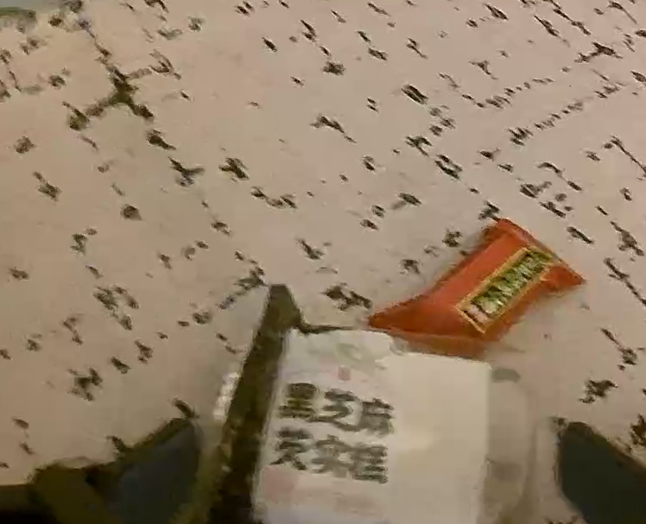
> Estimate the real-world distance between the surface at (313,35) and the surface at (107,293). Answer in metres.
0.133 metres
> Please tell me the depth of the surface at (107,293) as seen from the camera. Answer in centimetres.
16.7 centimetres
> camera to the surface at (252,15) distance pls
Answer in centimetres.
23.9 centimetres
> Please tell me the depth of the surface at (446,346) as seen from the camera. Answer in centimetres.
16.0 centimetres
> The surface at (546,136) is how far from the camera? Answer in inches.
9.1 inches
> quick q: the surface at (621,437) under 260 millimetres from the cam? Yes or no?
yes
